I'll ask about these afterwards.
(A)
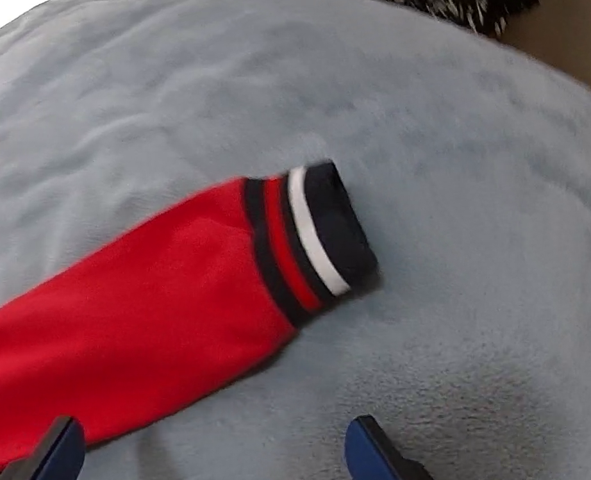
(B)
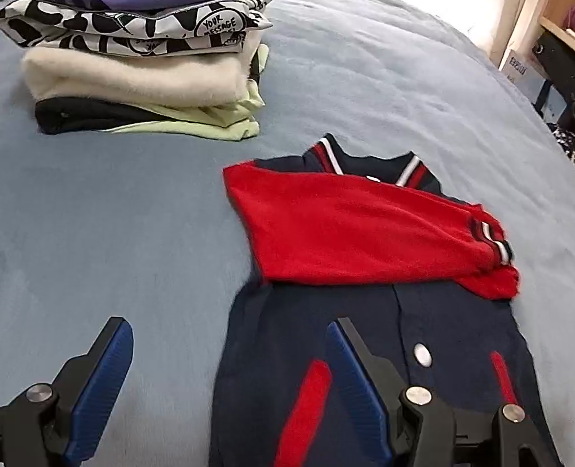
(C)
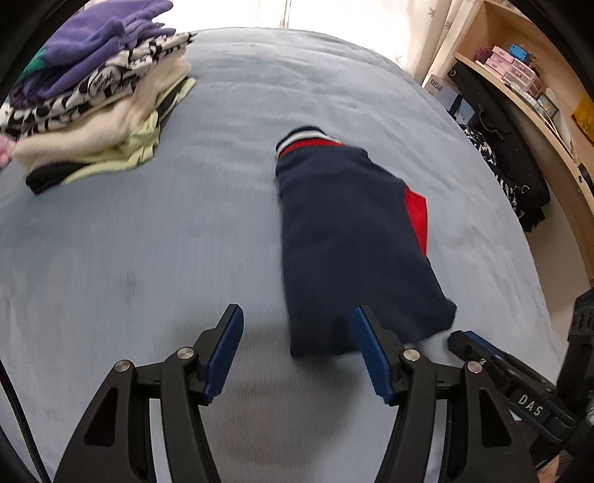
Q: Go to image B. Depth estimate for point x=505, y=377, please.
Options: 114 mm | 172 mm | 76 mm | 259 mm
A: 259 mm
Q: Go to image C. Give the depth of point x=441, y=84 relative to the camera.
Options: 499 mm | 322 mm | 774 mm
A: 774 mm
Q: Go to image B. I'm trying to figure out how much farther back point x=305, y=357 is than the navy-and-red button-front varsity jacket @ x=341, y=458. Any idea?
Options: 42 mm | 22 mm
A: 42 mm
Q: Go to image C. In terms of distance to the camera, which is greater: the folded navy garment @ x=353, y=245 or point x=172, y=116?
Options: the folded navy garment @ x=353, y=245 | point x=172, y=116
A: point x=172, y=116
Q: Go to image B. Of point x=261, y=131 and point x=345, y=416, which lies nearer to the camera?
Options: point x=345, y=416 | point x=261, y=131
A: point x=345, y=416
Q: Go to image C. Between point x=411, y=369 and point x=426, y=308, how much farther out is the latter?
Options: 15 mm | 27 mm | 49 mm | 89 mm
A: 89 mm
